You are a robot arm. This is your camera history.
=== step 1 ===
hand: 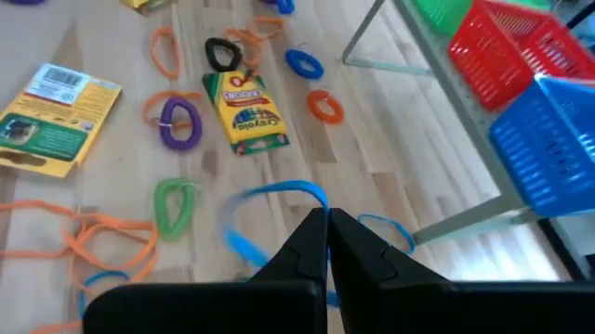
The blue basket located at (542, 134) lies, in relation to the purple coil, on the right side of it in the image.
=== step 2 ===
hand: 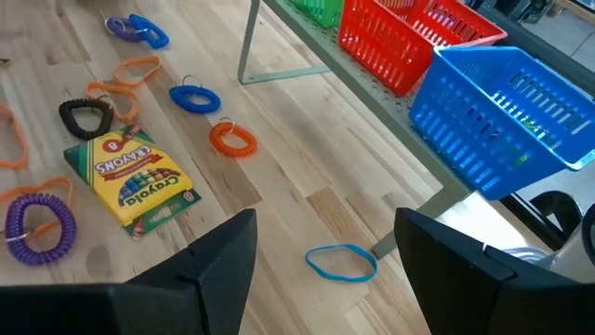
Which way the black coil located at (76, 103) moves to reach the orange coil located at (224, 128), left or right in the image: right.
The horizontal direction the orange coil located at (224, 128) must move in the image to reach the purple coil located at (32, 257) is left.
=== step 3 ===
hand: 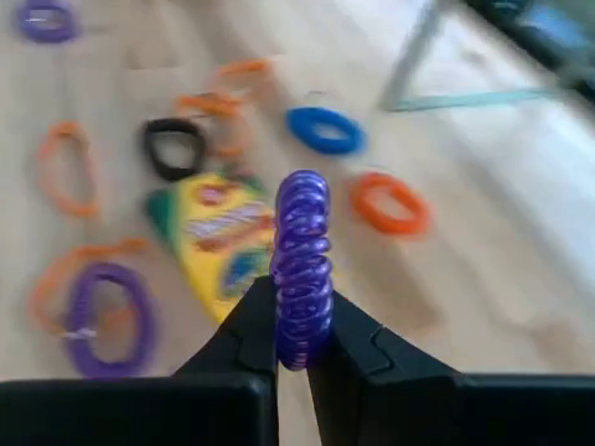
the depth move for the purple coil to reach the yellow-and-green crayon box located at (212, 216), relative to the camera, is farther
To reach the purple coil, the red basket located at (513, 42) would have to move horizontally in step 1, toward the left.
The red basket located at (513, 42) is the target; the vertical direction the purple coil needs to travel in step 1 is up.
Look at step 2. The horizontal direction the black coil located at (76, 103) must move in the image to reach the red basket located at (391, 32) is right.
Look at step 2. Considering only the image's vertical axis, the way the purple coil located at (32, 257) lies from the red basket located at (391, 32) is down.
